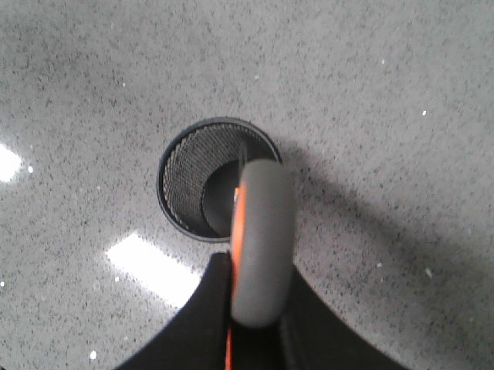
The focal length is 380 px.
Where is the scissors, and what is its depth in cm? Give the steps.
Position in the image: (261, 239)
Edge pixels: (257, 327), (267, 159)
Size in pixels = sqrt((267 - 257)^2 + (327 - 159)^2) = 168 px
Actual size ≈ 3.5 cm
Depth = focal length * actual size / size in pixels = 380 * 3.5 / 168 = 7.9 cm
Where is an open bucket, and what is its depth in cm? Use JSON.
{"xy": [197, 181], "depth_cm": 32.8}
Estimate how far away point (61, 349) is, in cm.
33.7
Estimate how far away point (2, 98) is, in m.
0.415
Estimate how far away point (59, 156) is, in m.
0.386
